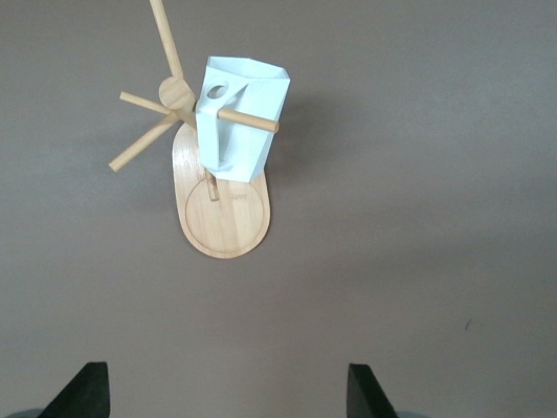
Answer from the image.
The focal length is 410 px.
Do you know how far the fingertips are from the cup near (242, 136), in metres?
0.260 metres
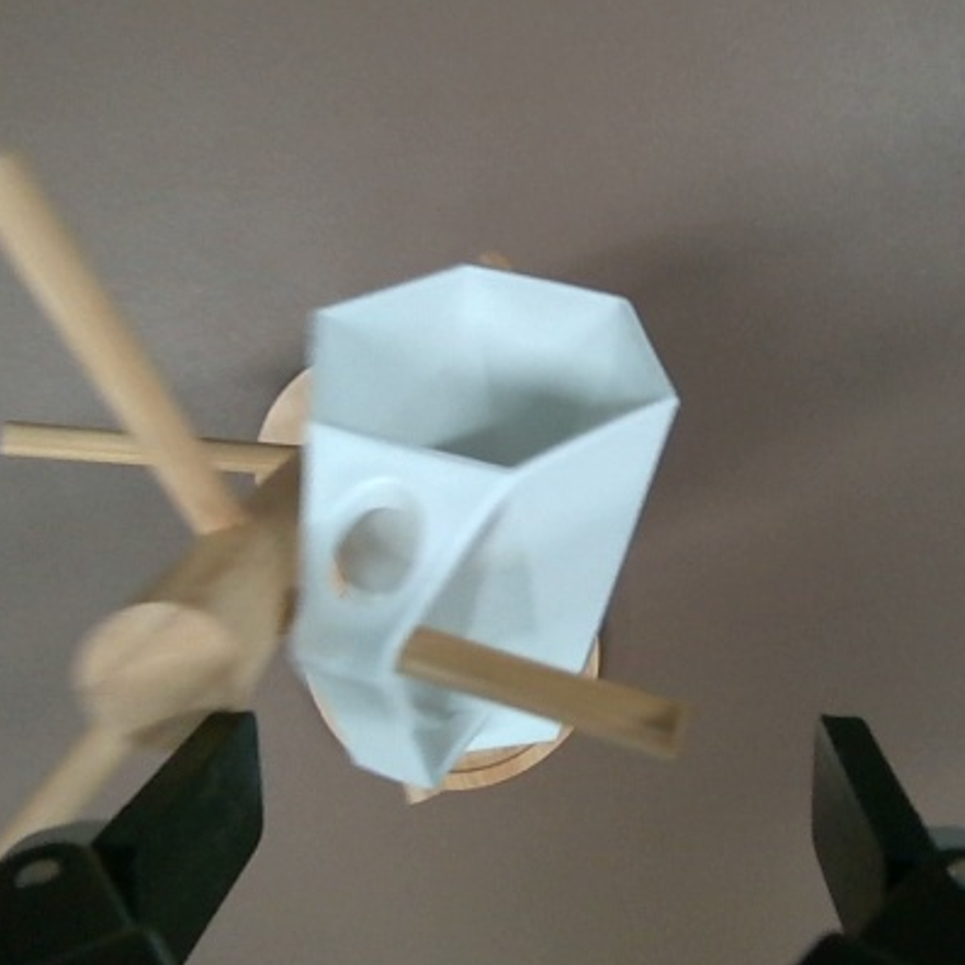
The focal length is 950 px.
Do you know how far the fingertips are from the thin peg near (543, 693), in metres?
0.013 metres
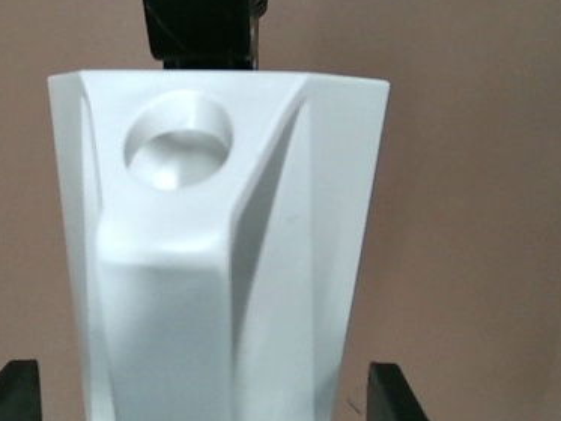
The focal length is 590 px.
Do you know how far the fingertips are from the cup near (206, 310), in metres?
0.080 metres
